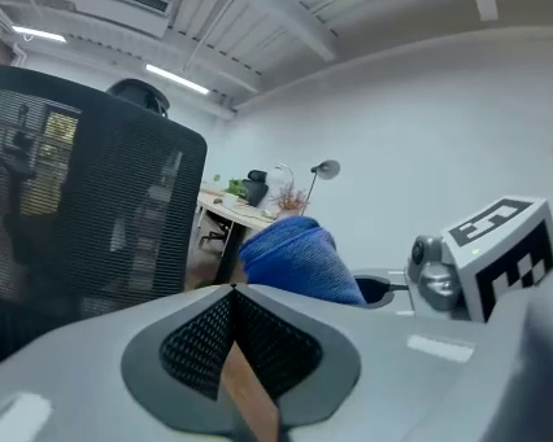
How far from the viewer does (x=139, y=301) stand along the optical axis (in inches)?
8.18

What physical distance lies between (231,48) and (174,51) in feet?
3.078

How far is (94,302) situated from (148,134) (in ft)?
0.805

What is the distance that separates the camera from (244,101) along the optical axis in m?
3.517

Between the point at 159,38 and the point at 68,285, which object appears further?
the point at 159,38

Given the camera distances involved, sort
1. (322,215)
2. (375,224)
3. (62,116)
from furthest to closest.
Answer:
(322,215), (375,224), (62,116)

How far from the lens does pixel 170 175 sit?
24.7 cm

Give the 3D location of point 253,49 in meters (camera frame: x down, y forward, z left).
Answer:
(-2.614, 2.342, 0.217)

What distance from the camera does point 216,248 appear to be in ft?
8.356

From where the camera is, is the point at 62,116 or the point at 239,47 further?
the point at 239,47

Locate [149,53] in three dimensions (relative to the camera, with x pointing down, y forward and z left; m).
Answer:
(-3.327, 2.488, 2.365)

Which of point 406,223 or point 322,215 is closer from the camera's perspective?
point 406,223

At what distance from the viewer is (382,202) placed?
158.5 cm

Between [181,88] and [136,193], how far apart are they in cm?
452.5

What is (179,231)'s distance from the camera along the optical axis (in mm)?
252

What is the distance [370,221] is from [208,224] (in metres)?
2.704

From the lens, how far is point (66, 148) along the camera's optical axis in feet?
0.484

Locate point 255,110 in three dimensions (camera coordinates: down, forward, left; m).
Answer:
(-2.067, 3.326, 0.335)

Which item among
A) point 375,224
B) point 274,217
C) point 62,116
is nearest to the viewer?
point 62,116

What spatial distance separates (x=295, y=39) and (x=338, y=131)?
1.469 metres

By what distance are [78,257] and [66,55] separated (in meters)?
5.163

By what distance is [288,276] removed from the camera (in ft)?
0.455

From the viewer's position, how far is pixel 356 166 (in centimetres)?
178.9
